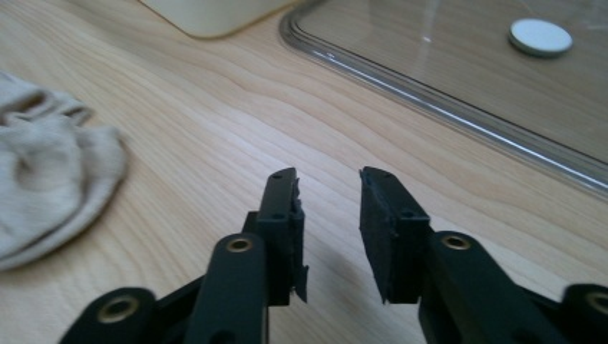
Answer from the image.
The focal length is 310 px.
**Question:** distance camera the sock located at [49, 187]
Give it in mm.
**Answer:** 145

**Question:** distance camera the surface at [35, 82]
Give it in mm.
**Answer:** 192

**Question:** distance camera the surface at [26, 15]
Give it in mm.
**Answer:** 239

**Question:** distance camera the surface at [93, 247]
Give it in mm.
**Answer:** 128

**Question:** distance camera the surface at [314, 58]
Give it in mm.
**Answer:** 200

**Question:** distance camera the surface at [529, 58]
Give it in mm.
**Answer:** 196

